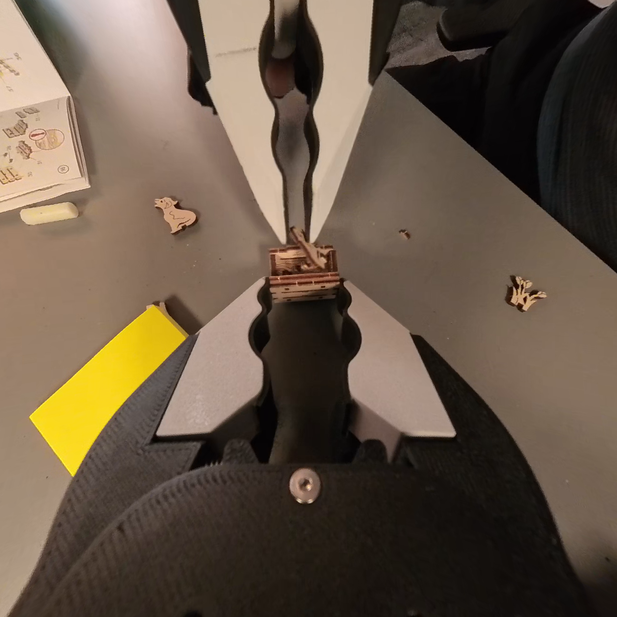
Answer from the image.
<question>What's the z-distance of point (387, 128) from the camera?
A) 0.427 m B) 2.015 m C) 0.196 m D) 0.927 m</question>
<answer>C) 0.196 m</answer>
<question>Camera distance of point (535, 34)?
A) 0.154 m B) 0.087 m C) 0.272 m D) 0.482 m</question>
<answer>C) 0.272 m</answer>
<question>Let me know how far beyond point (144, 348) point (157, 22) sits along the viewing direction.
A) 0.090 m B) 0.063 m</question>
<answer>A) 0.090 m</answer>
